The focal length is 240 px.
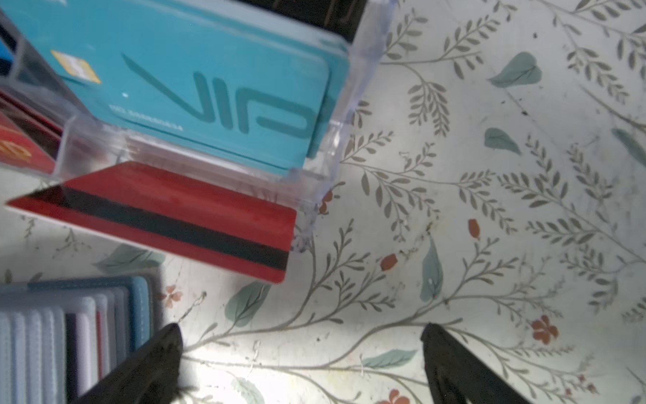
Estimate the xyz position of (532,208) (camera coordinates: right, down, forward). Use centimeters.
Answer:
(11.5, 0.3, 14.5)

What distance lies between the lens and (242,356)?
0.396ft

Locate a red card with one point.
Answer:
(165, 215)

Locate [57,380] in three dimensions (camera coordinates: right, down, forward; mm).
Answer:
(-97, 61, 82)

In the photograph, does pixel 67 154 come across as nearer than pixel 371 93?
Yes

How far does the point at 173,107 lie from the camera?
7.5 centimetres

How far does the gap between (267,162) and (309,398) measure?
0.113 m

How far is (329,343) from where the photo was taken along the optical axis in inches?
5.00

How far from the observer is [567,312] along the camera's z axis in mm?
146

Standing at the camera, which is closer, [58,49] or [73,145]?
[58,49]

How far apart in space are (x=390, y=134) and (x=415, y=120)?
0.63 inches

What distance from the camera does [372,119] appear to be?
0.134m

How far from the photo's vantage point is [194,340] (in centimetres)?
11.7

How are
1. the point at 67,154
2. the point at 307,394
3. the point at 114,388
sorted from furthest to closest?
the point at 307,394 > the point at 67,154 > the point at 114,388

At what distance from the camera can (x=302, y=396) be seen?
0.408 ft

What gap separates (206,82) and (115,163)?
0.257ft

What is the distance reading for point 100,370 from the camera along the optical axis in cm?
9.1

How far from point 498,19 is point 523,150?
72 millimetres
